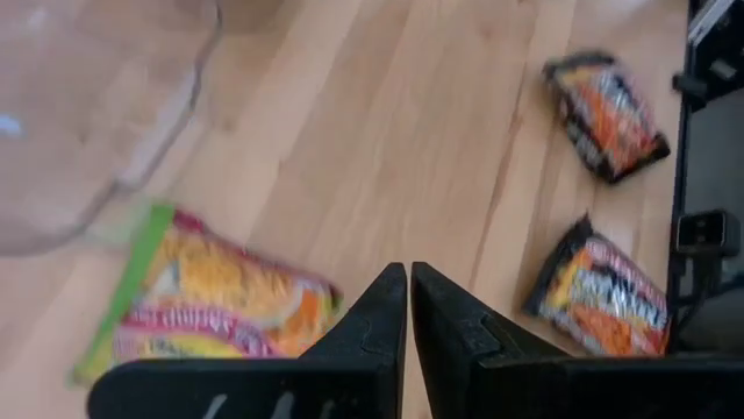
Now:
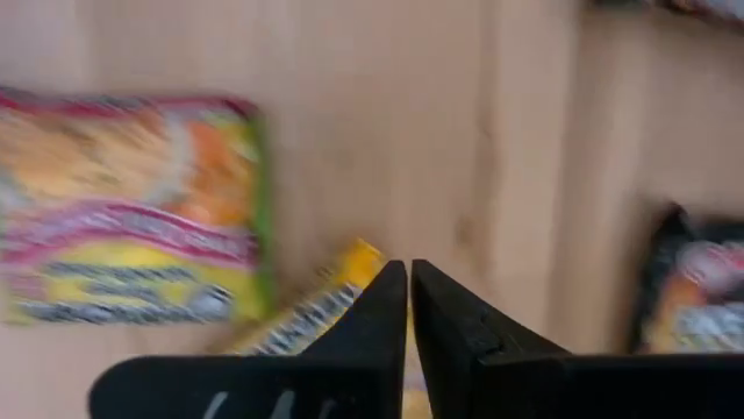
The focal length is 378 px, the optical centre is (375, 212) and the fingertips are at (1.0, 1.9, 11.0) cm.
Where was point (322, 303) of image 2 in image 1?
out of view
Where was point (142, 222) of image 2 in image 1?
[246, 338]
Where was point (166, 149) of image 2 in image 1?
[286, 298]
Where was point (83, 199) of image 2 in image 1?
[216, 307]
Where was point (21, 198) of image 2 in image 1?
[177, 290]
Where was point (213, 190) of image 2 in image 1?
[299, 333]
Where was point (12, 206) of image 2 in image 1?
[165, 291]
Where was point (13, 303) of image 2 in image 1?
[107, 359]
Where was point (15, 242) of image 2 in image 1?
[146, 315]
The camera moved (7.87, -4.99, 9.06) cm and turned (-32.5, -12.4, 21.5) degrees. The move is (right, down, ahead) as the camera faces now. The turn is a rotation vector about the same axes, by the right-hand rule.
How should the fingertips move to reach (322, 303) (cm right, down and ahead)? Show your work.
In image 1: out of view, so can't triangulate
Depth ≈ 18.0 cm
Right of the camera = (x - centre x) × depth / focal length = (322 - 375) × 18.0 / 378 = -2.5 cm
Down from the camera = (y - centre y) × depth / focal length = (303 - 212) × 18.0 / 378 = 4.3 cm
Offset = (right, down, depth) - fingertips = (-2.5, 4.3, 18.0) - (1.0, 1.9, 11.0) = (-3.5, 2.4, 7.0) cm
Would closing now pinch that exact spot? no
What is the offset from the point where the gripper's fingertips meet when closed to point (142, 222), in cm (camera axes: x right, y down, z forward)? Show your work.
In image 1: (246, 338)
Lens distortion: small
Without the rotation = (246, 338) rotated by (32.5, 12.4, -21.5) degrees = (347, 142)
Parallax in x = 347 - 142 = 205 px
Pixels from centre = 347 - 375 = -28 px
Depth = (focal length × move right - pixels from centre × move ahead) / parallax = (378 × 7.87 - (-28) × 9.06) / 205 = (2974.86 - (-253.68)) / 205 = 3228.54 / 205 = 15.7 cm
Right of the camera = (x - centre x) × depth / focal length = (142 - 375) × 15.7 / 378 = -9.7 cm
Down from the camera = (y - centre y) × depth / focal length = (222 - 212) × 15.7 / 378 = 0.4 cm
Offset = (right, down, depth) - fingertips = (-9.7, 0.4, 15.7) - (1.0, 1.9, 11.0) = (-10.7, -1.5, 4.7) cm
Would closing now pinch that exact spot? no
